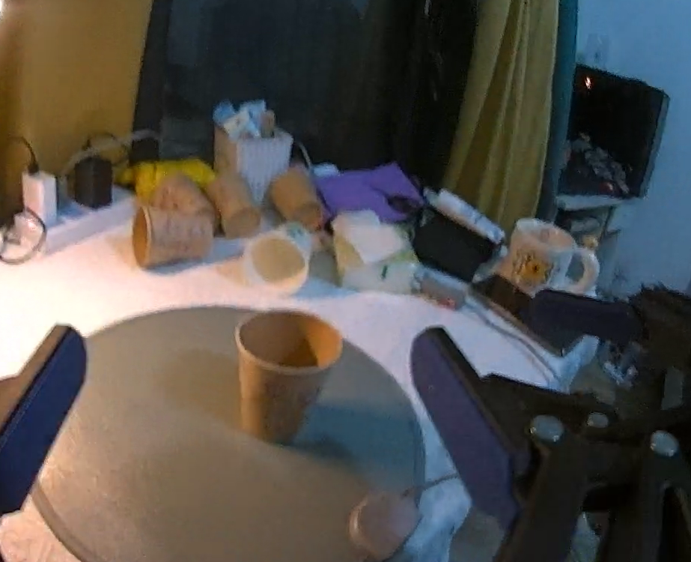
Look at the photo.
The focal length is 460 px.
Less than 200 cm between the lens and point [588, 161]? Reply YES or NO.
YES
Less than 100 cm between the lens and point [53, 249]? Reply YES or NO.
YES
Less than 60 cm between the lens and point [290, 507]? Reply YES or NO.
YES
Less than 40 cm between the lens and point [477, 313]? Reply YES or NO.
NO
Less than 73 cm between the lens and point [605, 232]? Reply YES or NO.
NO
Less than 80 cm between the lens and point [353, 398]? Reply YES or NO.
YES
